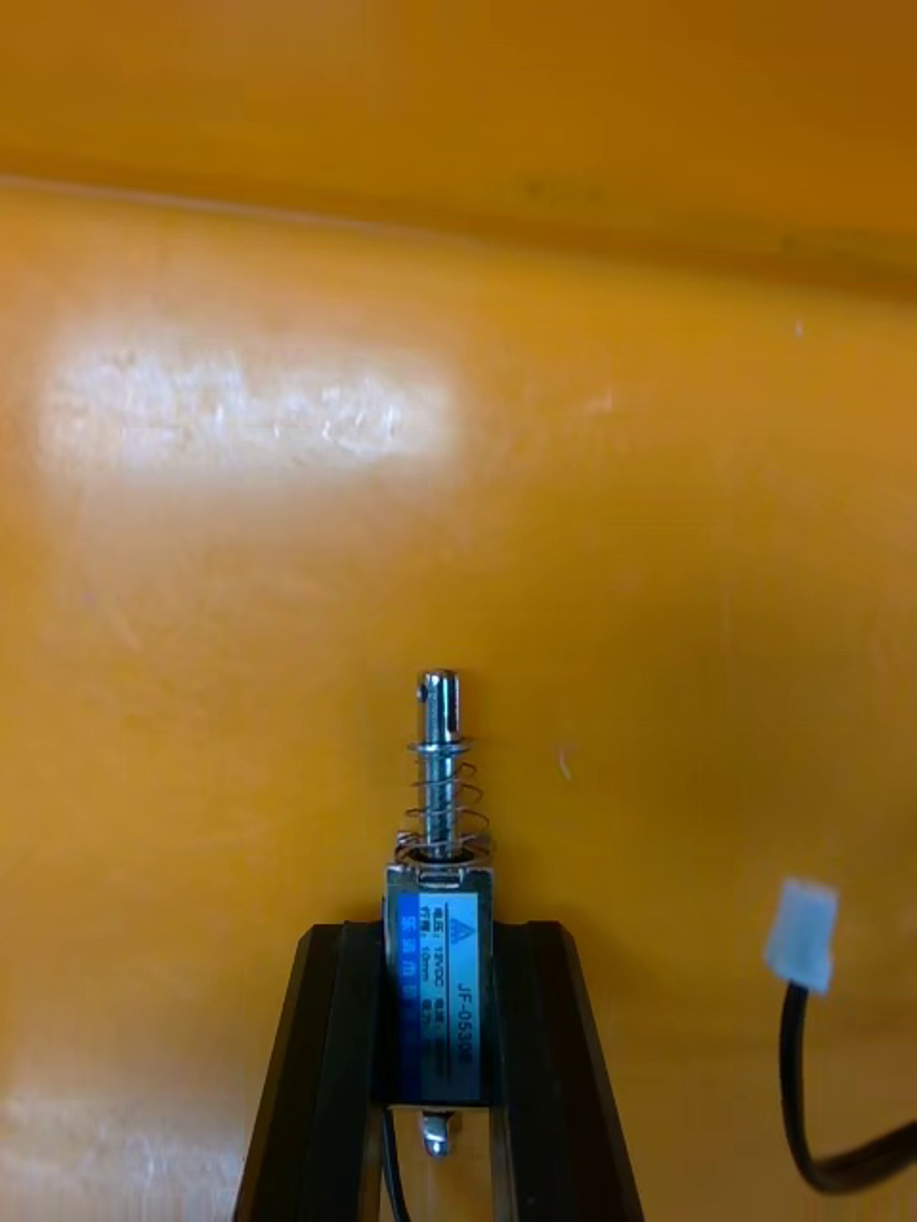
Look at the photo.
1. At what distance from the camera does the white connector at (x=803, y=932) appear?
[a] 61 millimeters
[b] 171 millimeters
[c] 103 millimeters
[c] 103 millimeters
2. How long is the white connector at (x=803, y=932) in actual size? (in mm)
14 millimeters
